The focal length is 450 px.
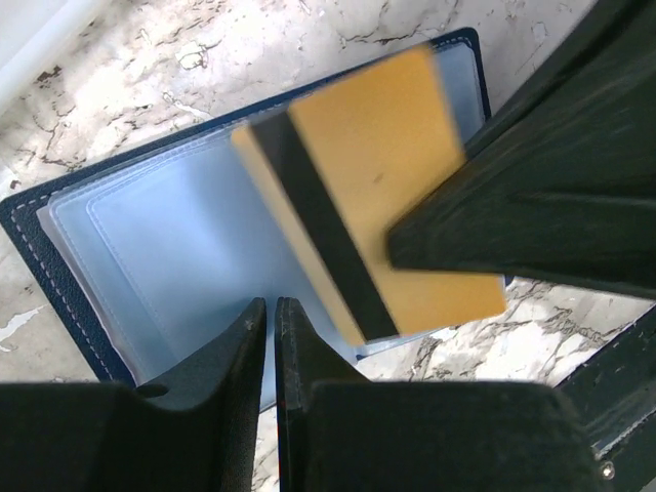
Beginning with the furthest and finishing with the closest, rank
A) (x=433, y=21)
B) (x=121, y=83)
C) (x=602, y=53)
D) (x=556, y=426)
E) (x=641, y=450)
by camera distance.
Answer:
1. (x=641, y=450)
2. (x=433, y=21)
3. (x=121, y=83)
4. (x=602, y=53)
5. (x=556, y=426)

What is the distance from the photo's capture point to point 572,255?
4.66 inches

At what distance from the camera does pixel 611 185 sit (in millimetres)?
107

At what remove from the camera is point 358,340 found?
154mm

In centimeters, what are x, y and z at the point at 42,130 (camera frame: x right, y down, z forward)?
(-7.8, -3.2, 11.5)

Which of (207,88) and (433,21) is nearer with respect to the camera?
(207,88)

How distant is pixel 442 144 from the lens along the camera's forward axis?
4.61 inches

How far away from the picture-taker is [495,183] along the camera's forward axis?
0.111m

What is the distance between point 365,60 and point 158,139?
0.236 ft

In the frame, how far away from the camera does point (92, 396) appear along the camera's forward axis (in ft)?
0.103

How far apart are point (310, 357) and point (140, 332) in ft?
0.214

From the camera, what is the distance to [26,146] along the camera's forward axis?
11.4 cm

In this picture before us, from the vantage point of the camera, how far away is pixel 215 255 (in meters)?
0.135

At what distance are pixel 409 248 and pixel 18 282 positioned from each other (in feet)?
0.371

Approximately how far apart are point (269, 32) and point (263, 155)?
0.134 feet

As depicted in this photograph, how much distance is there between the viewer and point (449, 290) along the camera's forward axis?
13.8 centimetres

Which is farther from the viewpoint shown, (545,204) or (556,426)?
(545,204)

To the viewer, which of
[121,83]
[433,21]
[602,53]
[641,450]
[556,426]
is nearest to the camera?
[556,426]

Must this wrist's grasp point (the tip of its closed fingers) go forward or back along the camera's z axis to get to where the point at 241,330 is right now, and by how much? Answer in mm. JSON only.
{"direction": "back", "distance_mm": 40}

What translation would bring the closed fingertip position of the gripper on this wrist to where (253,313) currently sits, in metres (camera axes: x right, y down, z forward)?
(-0.002, -0.001, -0.024)

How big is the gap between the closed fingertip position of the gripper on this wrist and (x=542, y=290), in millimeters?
134

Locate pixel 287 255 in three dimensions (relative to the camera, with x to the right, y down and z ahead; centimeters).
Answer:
(-1.4, 0.3, 14.6)

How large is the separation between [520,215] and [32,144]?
0.130 meters

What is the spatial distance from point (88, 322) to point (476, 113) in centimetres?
14.4

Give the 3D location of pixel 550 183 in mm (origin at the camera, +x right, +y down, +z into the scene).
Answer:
(52, -15, 109)

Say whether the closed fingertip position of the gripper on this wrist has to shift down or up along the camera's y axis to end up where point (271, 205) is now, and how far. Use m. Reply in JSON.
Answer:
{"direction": "up", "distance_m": 0.032}

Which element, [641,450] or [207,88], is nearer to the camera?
[207,88]
